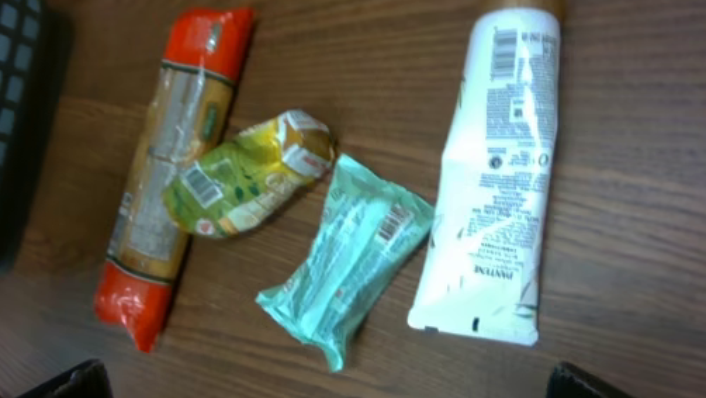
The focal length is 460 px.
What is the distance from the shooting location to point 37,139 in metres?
0.520

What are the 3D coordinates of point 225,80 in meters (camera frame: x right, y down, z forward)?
(-0.110, -0.102, 0.392)

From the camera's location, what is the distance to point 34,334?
1.581 ft

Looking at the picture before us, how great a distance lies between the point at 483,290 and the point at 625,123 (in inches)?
5.00

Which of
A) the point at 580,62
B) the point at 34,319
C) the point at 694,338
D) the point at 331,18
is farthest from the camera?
the point at 34,319

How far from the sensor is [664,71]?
0.883ft

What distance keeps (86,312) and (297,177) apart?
0.965 feet

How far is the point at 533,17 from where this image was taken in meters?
0.261

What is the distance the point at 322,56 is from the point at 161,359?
0.299m

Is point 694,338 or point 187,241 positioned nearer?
point 694,338

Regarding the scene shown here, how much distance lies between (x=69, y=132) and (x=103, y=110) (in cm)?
6.2

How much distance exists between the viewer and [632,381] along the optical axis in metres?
0.248

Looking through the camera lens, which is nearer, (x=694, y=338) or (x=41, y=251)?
(x=694, y=338)

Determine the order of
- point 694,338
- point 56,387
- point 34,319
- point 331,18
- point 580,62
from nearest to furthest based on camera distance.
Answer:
point 56,387, point 694,338, point 580,62, point 331,18, point 34,319

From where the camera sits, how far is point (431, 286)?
26.4 centimetres

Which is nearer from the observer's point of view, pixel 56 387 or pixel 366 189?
pixel 56 387

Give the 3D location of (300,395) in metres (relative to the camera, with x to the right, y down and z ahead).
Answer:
(-0.039, 0.146, 0.330)

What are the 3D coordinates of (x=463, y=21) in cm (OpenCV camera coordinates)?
(7.6, -12.3, 32.7)

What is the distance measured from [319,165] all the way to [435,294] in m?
0.130

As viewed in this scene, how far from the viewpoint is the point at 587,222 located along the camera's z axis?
10.69 inches

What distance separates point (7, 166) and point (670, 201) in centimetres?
60.6

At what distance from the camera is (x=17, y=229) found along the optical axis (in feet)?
1.698

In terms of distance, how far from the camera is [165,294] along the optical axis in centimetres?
38.6
